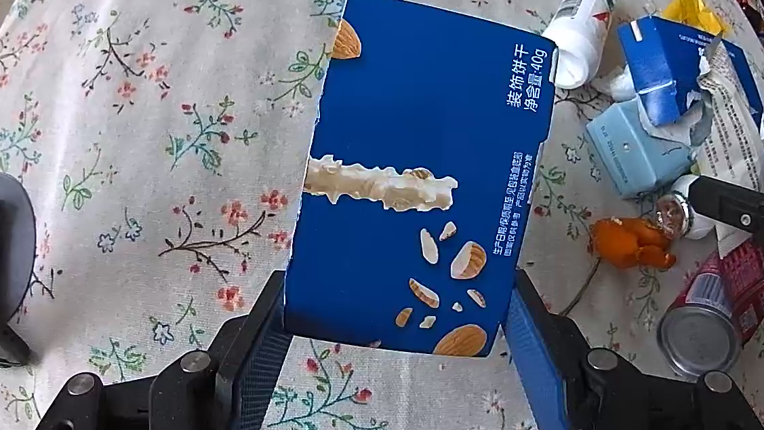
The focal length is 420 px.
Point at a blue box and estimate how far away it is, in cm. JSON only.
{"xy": [442, 105], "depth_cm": 9.4}
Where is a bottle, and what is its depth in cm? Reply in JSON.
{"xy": [577, 28], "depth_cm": 20.7}
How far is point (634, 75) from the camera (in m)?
0.20
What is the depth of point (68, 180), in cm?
15.4
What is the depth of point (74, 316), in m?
0.13
